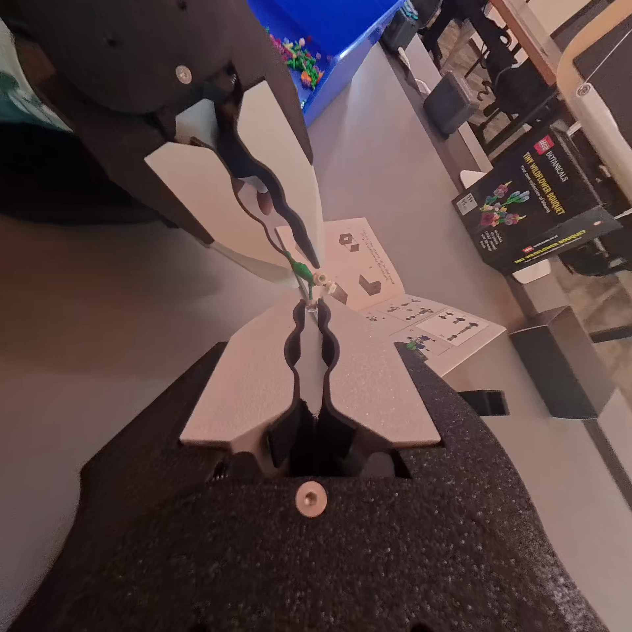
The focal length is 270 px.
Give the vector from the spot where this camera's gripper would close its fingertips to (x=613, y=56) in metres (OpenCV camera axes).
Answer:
(0.374, -0.317, 0.187)

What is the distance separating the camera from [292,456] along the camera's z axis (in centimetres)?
18.6

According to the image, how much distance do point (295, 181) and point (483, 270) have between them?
1.210ft

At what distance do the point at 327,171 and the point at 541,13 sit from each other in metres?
5.176

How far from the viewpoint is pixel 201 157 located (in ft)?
0.385

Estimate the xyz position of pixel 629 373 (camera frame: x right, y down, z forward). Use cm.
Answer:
(284.4, 52.5, 240.8)

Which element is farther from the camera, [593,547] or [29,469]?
[593,547]

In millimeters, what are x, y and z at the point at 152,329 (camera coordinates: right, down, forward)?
(-107, 9, 174)

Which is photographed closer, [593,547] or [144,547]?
[144,547]

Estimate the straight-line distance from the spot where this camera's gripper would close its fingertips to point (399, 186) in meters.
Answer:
0.305

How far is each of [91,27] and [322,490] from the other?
158 millimetres

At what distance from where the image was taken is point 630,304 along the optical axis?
3.114 meters

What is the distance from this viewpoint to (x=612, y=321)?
266.5 centimetres

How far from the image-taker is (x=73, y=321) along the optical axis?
156 mm

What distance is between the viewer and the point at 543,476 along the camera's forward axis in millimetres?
304

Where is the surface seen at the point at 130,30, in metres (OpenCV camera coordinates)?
(-0.067, -0.102, 0.095)

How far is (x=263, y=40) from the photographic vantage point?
11.8 centimetres

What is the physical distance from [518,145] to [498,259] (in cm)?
14.5

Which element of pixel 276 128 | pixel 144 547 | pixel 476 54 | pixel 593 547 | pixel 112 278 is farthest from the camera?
pixel 476 54

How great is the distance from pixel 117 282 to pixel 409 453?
7.69 inches

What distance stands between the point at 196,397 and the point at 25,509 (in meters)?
0.133

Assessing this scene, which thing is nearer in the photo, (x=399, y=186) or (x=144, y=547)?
(x=144, y=547)

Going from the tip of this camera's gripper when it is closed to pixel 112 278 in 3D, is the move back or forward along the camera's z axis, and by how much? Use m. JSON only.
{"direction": "forward", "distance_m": 0.028}

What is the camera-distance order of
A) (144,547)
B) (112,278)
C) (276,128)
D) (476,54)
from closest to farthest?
(144,547)
(276,128)
(112,278)
(476,54)

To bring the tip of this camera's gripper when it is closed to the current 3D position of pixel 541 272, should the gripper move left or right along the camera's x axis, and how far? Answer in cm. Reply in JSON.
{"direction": "right", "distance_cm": 41.3}

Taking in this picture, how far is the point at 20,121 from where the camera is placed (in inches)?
6.19

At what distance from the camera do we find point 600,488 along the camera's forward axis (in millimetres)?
350
